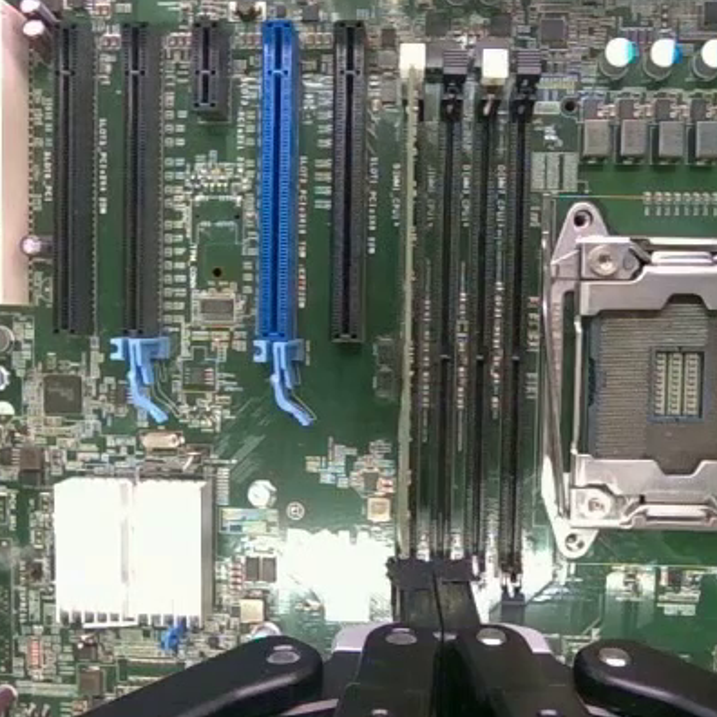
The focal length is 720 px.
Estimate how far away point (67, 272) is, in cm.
20.9
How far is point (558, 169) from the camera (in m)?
0.206
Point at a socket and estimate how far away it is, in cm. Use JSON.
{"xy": [678, 382], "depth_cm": 20.5}
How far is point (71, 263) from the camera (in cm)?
20.9
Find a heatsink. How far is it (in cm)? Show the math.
Pixel: (129, 544)
Endpoints: (55, 552), (209, 552)
Apparent size = 209 - 55 = 154 px
True size: about 4.5 cm
Distance = focal length * true size / apparent size = 720 * 4.5 / 154 = 21.0 cm
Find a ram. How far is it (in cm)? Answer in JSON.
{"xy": [408, 315], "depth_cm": 20.6}
